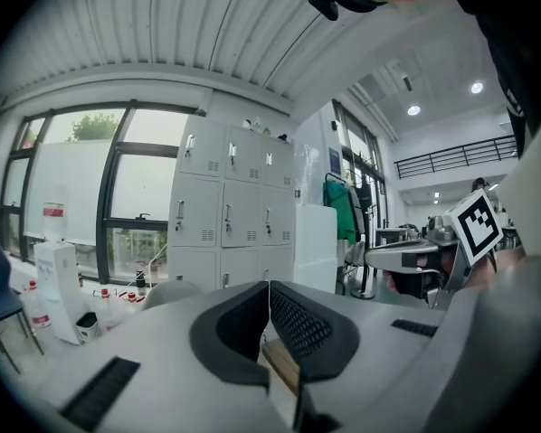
How much farther pixel (342, 137) is than pixel (191, 249) from the camera: 2.38 metres.
How much farther pixel (386, 174) is than pixel (270, 127) from the camera: 2.65 metres.
How much farther pixel (183, 115) is than pixel (164, 300) from the camera: 0.91 metres.
